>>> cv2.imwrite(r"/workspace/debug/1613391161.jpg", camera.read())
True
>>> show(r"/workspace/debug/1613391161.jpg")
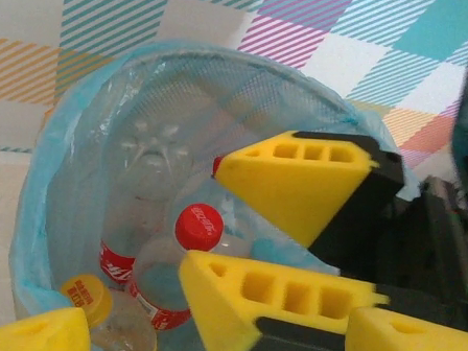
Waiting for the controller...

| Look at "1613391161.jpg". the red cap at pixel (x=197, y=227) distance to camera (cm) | 26 |
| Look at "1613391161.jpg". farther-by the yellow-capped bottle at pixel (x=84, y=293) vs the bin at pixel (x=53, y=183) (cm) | 6 |
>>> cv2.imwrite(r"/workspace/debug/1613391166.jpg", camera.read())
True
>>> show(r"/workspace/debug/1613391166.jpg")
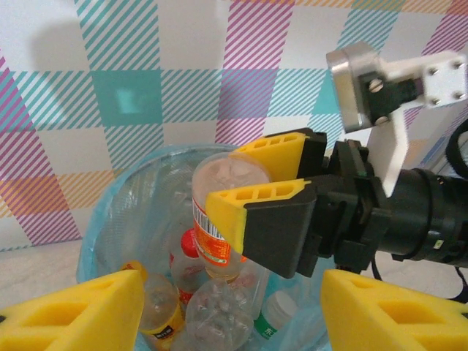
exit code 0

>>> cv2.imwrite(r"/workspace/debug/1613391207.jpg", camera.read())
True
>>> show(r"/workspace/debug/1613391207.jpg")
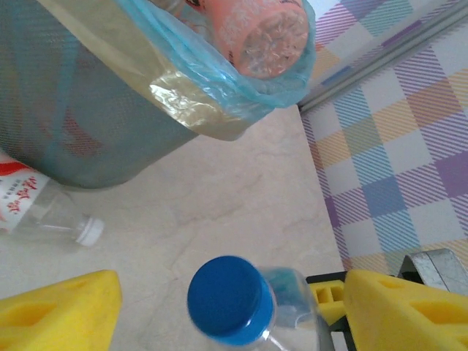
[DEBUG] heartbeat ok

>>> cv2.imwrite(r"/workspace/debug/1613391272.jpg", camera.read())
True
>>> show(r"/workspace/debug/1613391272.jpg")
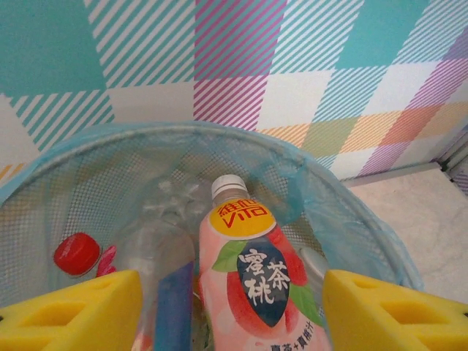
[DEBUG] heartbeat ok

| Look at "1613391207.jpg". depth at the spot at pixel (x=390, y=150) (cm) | 73 |
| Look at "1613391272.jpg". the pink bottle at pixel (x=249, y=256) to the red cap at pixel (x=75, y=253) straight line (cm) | 13 |
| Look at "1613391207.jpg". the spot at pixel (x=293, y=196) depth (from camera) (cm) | 67 |
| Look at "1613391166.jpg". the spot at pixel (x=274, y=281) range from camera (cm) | 36 |
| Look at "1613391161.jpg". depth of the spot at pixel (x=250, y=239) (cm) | 39 |
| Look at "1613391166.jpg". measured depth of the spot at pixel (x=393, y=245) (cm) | 17 |
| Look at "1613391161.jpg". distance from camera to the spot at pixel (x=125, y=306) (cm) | 28 |
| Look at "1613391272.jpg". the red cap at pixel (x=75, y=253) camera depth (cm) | 21 |
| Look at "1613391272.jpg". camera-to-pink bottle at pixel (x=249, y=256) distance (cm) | 17 |
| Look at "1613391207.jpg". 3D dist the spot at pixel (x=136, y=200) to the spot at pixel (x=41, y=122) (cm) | 19 |
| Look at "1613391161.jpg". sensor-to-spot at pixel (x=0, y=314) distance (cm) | 40 |
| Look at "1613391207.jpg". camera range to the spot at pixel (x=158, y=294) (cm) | 38 |
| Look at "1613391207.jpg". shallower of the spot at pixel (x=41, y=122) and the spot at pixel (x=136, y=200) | spot at pixel (x=41, y=122) |
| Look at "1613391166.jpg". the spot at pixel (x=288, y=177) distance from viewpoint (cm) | 23 |
